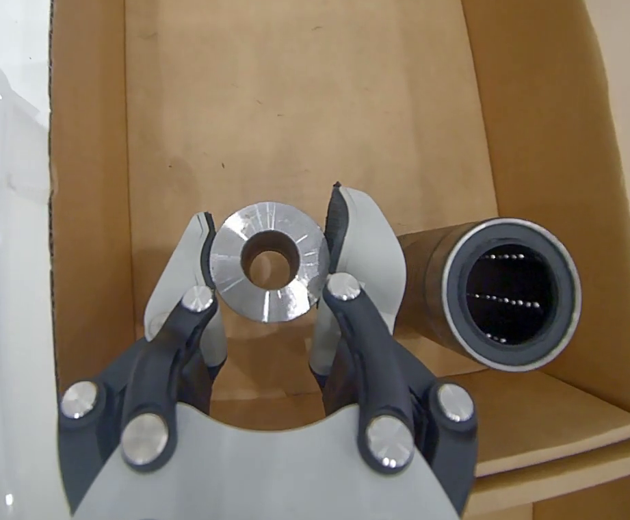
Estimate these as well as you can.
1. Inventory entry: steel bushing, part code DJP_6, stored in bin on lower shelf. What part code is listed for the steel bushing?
DJP_6
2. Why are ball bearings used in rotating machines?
They reduce friction between moving parts so that shafts can turn smoothly.
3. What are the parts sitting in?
A cardboard box.
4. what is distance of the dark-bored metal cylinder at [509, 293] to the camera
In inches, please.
About 5.2 inches from the camera.
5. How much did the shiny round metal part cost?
The photo doesn't show its price, so I can't tell.
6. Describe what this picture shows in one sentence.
A two-fingered gripper is positioned around a shiny metal ring-shaped part in a cardboard box, with a dark-bored cylindrical part lying to the right.
